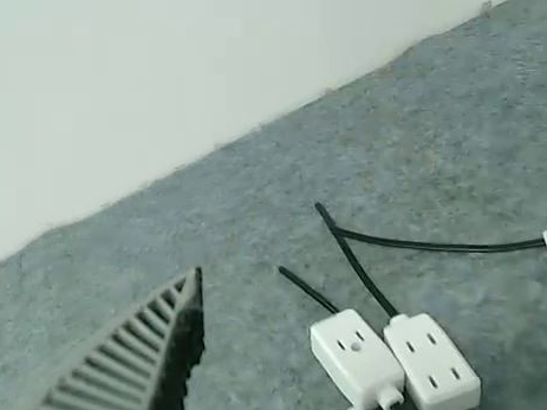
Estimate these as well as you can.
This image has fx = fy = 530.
From the camera, the spot at (x=245, y=167) is more distant than the outlet sockets located at (x=356, y=356) by 20 cm.
The distance between the lens and the pale wall located at (x=121, y=46) is 44 cm.
The distance between the lens and the spot at (x=388, y=39) is 54 cm.
Out of the spot at (x=512, y=184) and the spot at (x=222, y=36), closest to the camera is the spot at (x=512, y=184).
Depth-wise, of the spot at (x=64, y=384) and the spot at (x=544, y=284), the nearer is the spot at (x=64, y=384).
The spot at (x=232, y=384) lies at roughly 31 cm from the camera.
The straight-line distance between the spot at (x=245, y=167) and the pale wall located at (x=121, y=46) is 15 cm.
Taking depth into account, the outlet sockets located at (x=356, y=356) and the spot at (x=512, y=184) are 17 cm apart.
